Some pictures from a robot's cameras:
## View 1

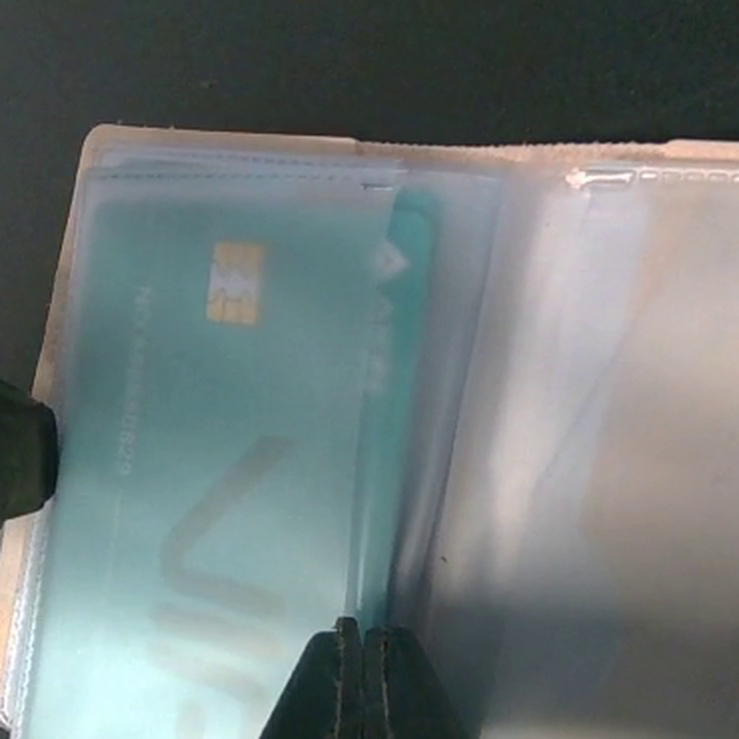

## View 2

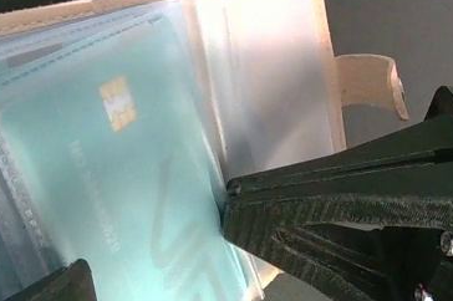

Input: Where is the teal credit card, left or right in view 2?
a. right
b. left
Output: b
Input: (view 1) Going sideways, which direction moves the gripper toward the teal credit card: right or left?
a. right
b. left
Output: b
